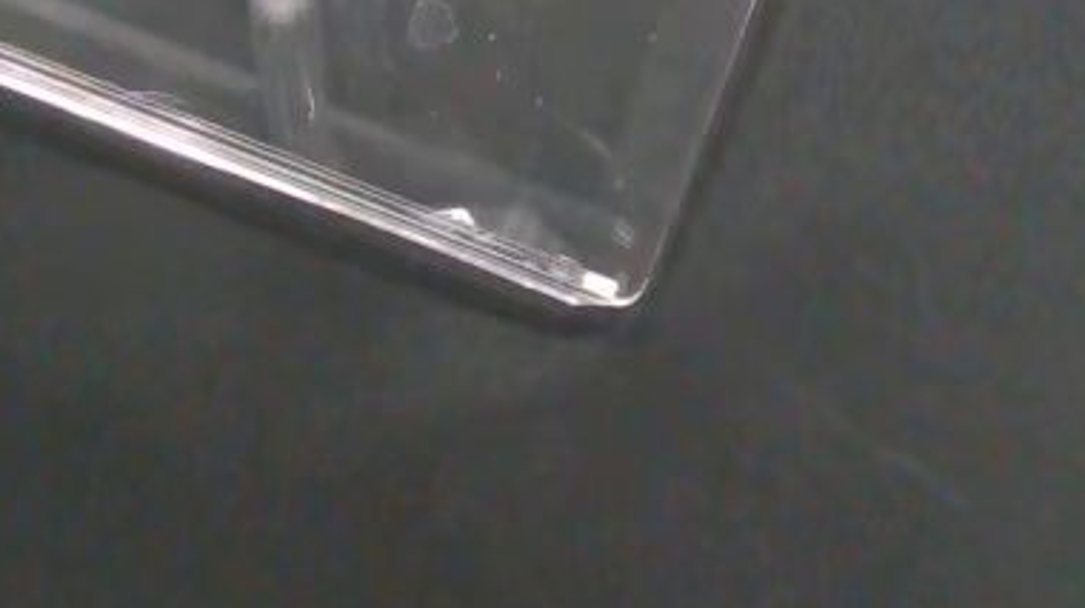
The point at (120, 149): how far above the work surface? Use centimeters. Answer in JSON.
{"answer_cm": 0.0}

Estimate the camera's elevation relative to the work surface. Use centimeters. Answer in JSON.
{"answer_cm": 32.9}

